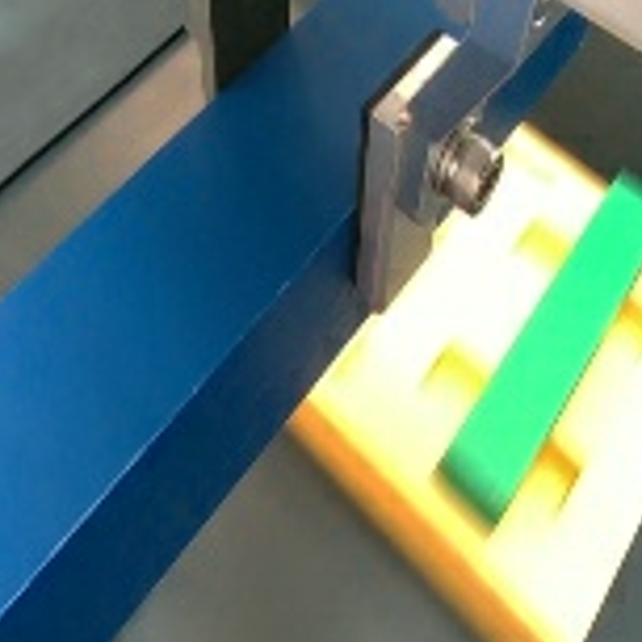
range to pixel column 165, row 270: 12.4 centimeters
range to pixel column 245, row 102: 14.5 centimeters
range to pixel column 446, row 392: 42.4 centimeters
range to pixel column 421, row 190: 12.3 centimeters
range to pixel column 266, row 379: 13.4 centimeters
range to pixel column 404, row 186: 12.4 centimeters
